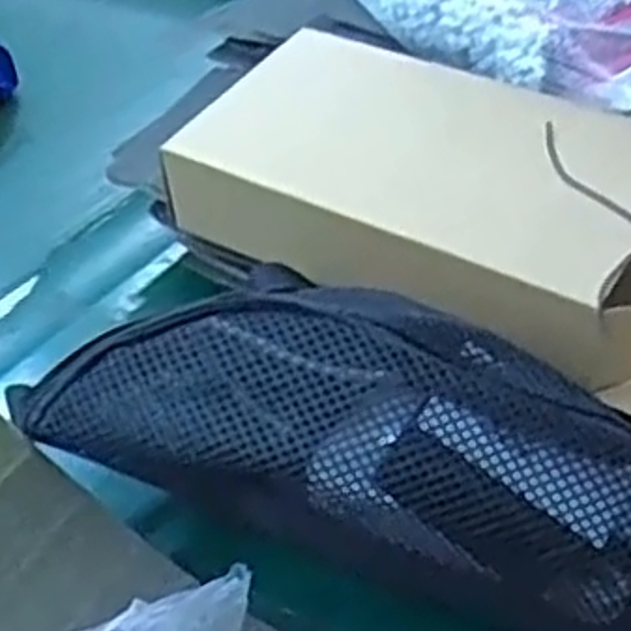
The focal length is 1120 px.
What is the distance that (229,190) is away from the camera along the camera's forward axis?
531 millimetres

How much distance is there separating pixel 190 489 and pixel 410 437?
0.302 ft

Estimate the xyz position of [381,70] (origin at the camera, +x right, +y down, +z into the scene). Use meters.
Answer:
(0.032, -0.121, 0.545)

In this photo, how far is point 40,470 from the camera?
44.4 centimetres

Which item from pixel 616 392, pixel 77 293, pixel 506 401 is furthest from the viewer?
pixel 77 293

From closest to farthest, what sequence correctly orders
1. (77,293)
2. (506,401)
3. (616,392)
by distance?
(506,401), (616,392), (77,293)

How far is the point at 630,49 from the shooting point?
525 millimetres

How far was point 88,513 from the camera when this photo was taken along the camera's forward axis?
1.474ft

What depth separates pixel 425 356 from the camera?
1.383 ft

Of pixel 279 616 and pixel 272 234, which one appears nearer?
pixel 279 616

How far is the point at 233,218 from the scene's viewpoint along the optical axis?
54.2cm

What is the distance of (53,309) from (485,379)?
0.283 m

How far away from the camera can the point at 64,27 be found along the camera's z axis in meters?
0.933

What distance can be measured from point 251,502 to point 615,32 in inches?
11.16

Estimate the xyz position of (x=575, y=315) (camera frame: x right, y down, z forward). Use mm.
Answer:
(106, 0, 454)

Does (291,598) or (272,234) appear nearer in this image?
(291,598)

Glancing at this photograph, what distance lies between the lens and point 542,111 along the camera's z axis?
525 mm

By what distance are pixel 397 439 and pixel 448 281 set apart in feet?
0.287

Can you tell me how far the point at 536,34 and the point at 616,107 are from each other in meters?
0.053

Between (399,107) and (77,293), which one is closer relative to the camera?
(399,107)

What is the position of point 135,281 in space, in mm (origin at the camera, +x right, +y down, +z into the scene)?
(-100, -19, 626)

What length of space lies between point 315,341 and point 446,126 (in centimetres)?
15.1

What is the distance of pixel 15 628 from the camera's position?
1.427ft
